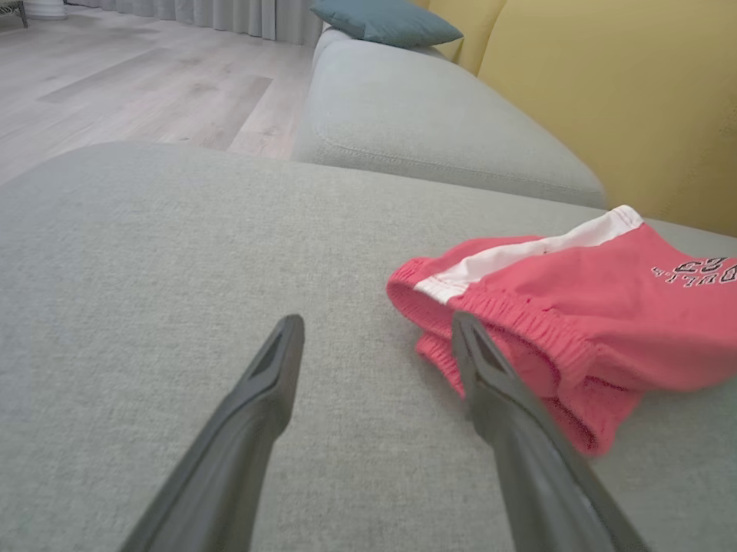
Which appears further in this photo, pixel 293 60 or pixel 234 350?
pixel 293 60

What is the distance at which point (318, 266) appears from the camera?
25.2cm

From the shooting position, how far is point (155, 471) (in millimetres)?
143

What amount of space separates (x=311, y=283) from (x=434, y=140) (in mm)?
471

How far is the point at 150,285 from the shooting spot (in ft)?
0.711

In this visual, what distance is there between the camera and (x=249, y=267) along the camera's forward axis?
242 millimetres

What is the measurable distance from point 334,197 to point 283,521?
0.260 metres

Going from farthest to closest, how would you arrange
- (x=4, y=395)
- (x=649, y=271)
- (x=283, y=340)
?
(x=649, y=271) > (x=4, y=395) > (x=283, y=340)

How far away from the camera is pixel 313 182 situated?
36.4cm

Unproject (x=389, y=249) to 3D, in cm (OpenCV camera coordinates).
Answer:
(1.6, -2.0, 28.2)

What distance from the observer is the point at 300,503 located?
143 millimetres

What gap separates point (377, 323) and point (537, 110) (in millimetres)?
1039

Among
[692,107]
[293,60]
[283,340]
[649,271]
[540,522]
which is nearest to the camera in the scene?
[540,522]

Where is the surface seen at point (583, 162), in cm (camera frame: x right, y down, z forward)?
(46.5, -24.5, 80.4)

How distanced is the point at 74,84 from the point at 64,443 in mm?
1954

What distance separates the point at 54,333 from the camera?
0.183 m

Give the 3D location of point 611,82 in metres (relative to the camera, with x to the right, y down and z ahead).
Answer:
(0.500, -0.400, 0.761)

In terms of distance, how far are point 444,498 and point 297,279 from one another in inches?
5.82

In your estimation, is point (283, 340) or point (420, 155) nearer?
point (283, 340)

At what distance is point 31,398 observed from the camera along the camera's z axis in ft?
0.512

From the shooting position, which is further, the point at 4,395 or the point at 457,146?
the point at 457,146

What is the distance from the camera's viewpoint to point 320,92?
2.601 ft

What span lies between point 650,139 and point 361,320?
2.335ft
